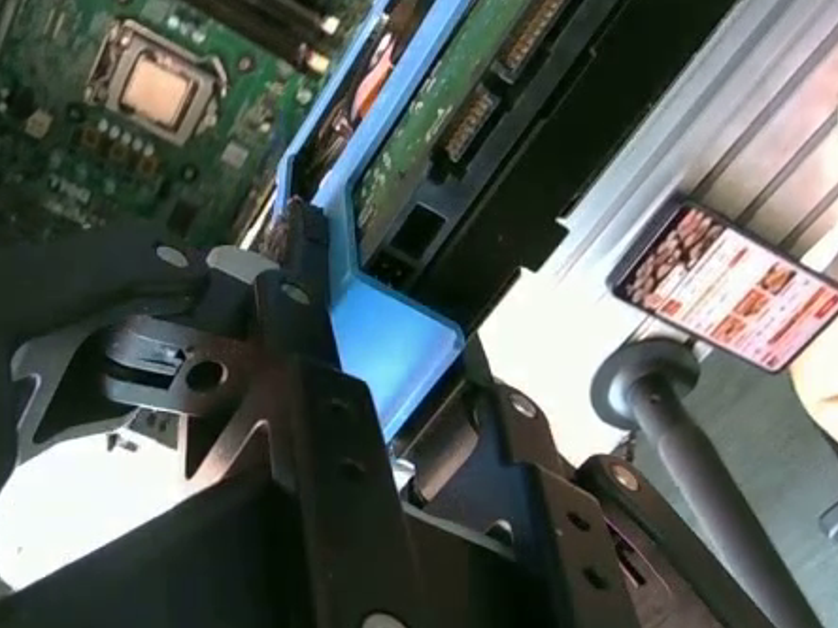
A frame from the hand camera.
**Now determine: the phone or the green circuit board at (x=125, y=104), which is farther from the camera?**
The phone.

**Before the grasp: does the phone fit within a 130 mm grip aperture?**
Yes.

